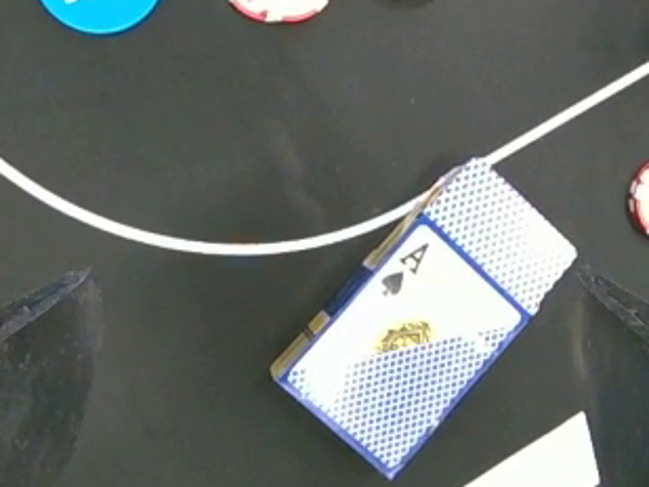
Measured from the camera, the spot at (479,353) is 13.5 in away.
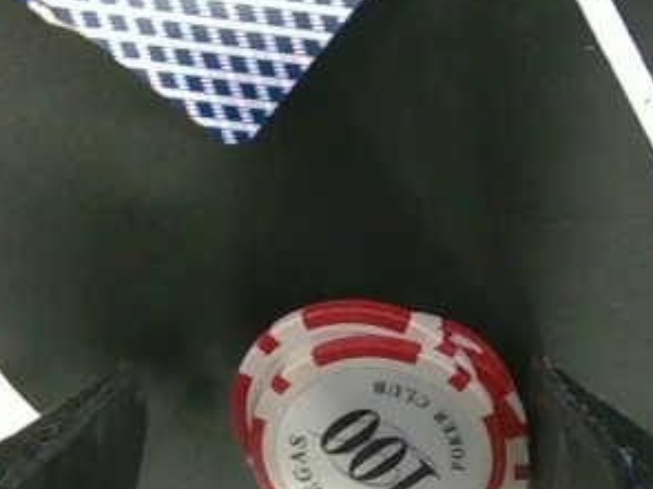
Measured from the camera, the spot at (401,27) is 5.1 in away.
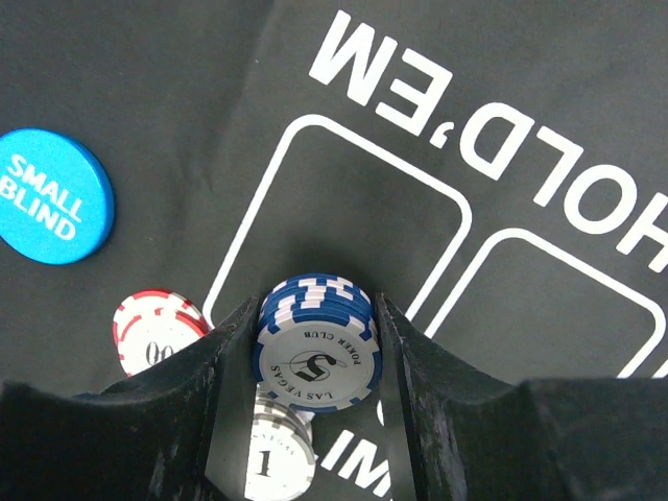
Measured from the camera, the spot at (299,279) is 5.3 in away.
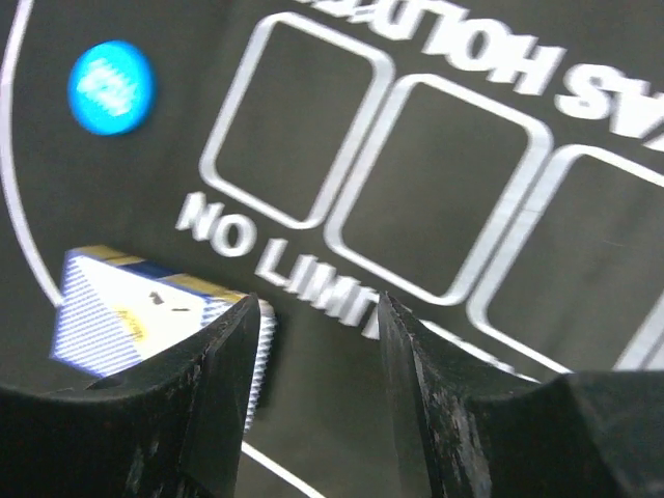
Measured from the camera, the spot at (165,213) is 9.1 in away.
